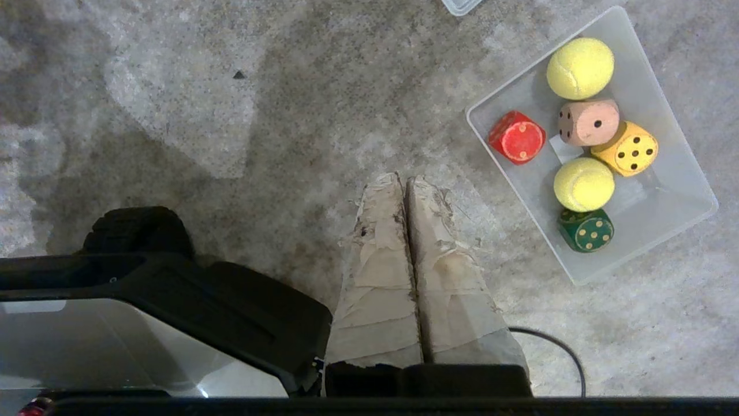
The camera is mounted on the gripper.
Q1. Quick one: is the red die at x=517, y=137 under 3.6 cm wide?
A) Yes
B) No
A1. B)

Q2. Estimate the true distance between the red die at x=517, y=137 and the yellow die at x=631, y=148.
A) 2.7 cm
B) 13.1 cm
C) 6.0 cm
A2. B)

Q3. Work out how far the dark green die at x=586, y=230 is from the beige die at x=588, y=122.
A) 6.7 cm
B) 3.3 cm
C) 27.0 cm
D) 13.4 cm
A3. D)

